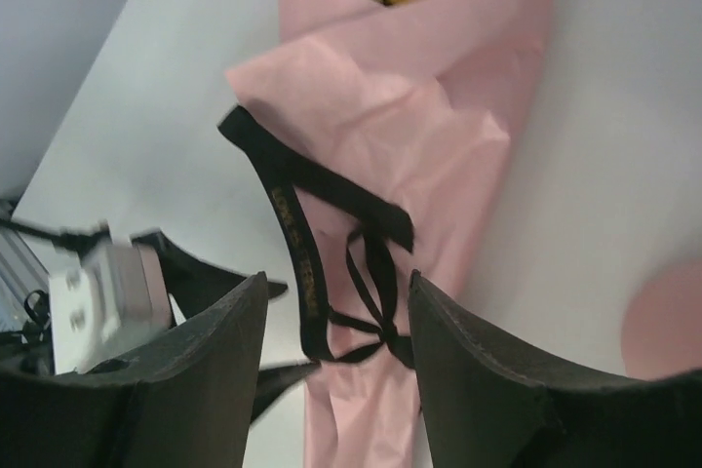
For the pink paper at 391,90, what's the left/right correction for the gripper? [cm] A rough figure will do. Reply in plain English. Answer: It comes to 4 centimeters right.
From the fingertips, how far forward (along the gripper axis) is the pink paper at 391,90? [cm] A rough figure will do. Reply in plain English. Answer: Roughly 20 centimeters ahead of the tips.
